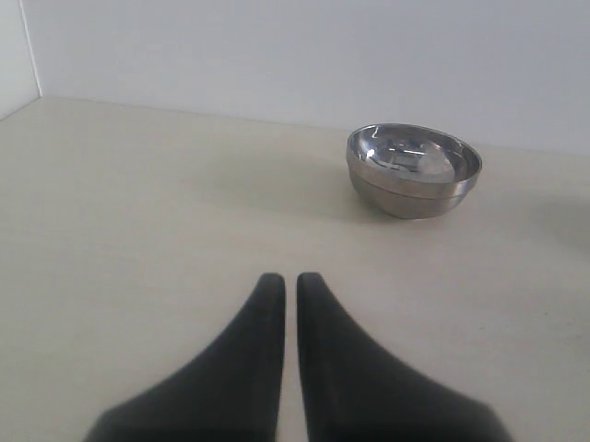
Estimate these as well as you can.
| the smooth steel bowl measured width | 4.8 inches |
